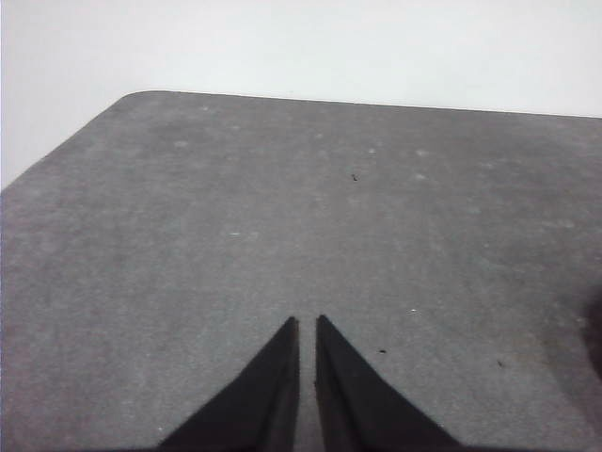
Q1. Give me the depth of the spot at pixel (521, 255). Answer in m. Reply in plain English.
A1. Its depth is about 0.370 m.

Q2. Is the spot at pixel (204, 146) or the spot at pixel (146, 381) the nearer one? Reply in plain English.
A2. That's the spot at pixel (146, 381).

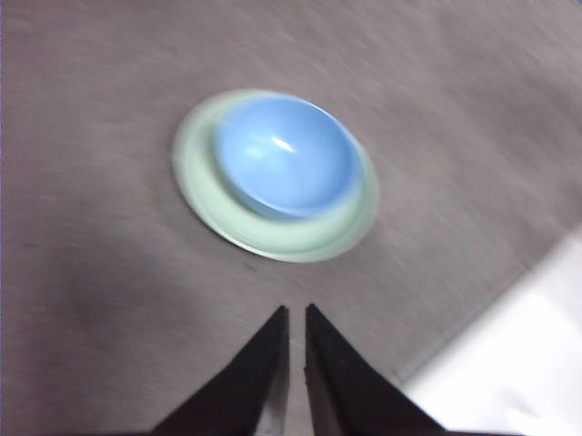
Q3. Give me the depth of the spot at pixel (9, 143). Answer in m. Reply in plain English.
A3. Its depth is about 0.383 m.

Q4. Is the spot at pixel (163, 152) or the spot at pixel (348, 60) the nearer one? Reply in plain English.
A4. That's the spot at pixel (163, 152).

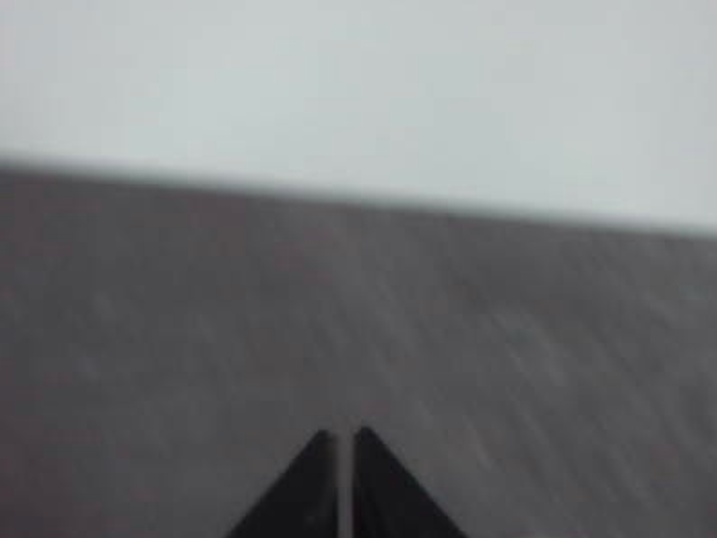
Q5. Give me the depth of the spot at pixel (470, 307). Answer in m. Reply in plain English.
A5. Its depth is about 0.817 m.

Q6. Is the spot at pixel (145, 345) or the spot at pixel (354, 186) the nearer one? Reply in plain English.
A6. That's the spot at pixel (145, 345).

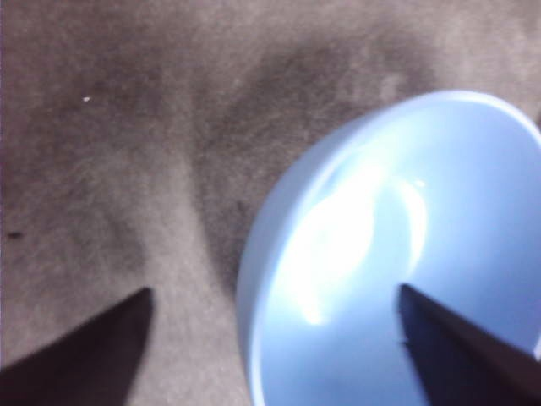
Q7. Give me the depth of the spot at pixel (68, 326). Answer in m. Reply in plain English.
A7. Its depth is about 0.132 m.

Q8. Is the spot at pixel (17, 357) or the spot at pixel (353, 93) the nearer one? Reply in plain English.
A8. That's the spot at pixel (17, 357).

